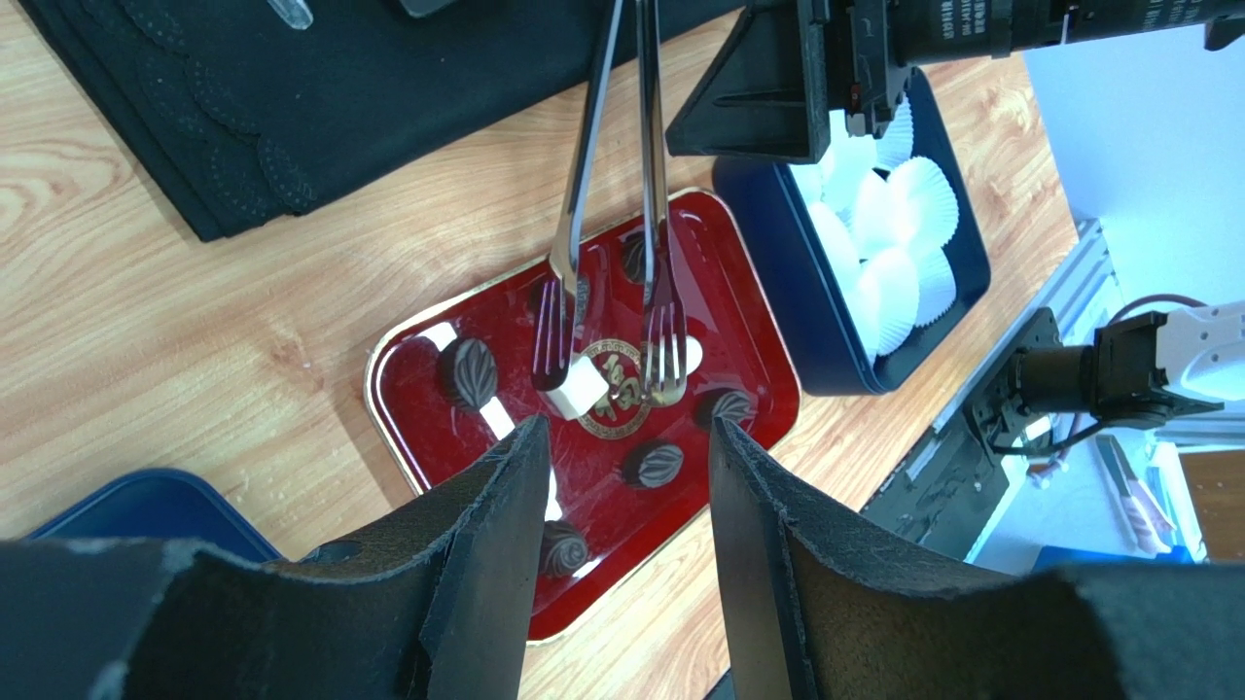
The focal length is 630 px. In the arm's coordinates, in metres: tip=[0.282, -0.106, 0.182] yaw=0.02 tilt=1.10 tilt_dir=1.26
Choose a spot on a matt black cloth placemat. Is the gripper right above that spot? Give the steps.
Matt black cloth placemat: at (366, 73)
Going straight down, the gripper lands at: (427, 433)
Gap right in the image ≈ -0.041 m
Gap up in the image ≈ 0.158 m
Image right, in the arm's axes = (cos(yaw), sin(yaw)) = (cos(0.02), sin(0.02)) = (1.000, 0.020)
Image up, in the arm's axes = (-sin(yaw), cos(yaw)) = (-0.020, 1.000)
Move = gap right × image right + gap up × image up = -0.041 × (1.000, 0.020) + 0.158 × (-0.020, 1.000) = (-0.044, 0.157) m
Goal = tip + move = (0.282, -0.106) + (-0.044, 0.157) = (0.238, 0.051) m
Distance to move = √((-0.044)² + 0.157²) = 0.163 m
Lined up (within 0.02 m)? 0.163 ≥ 0.02, so no
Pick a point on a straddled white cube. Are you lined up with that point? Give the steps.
Straddled white cube: at (575, 391)
Going straight down, the gripper lands at: (427, 433)
Gap right in the image ≈ 0.070 m
Gap up in the image ≈ 0.023 m
Image right, in the arm's axes = (cos(yaw), sin(yaw)) = (cos(0.02), sin(0.02)) = (1.000, 0.020)
Image up, in the arm's axes = (-sin(yaw), cos(yaw)) = (-0.020, 1.000)
Move = gap right × image right + gap up × image up = 0.070 × (1.000, 0.020) + 0.023 × (-0.020, 1.000) = (0.070, 0.024) m
Goal = tip + move = (0.282, -0.106) + (0.070, 0.024) = (0.352, -0.082) m
Distance to move = √(0.070² + 0.024²) = 0.074 m
Lined up (within 0.02 m)? 0.074 ≥ 0.02, so no
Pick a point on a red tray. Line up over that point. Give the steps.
Red tray: at (738, 358)
Going straight down, the gripper lands at: (427, 433)
Gap right in the image ≈ 0.196 m
Gap up in the image ≈ 0.051 m
Image right, in the arm's axes = (cos(yaw), sin(yaw)) = (cos(0.02), sin(0.02)) = (1.000, 0.020)
Image up, in the arm's axes = (-sin(yaw), cos(yaw)) = (-0.020, 1.000)
Move = gap right × image right + gap up × image up = 0.196 × (1.000, 0.020) + 0.051 × (-0.020, 1.000) = (0.195, 0.055) m
Goal = tip + move = (0.282, -0.106) + (0.195, 0.055) = (0.477, -0.051) m
Distance to move = √(0.195² + 0.055²) = 0.203 m
Lined up before moving (within 0.02 m)? 0.203 ≥ 0.02, so no
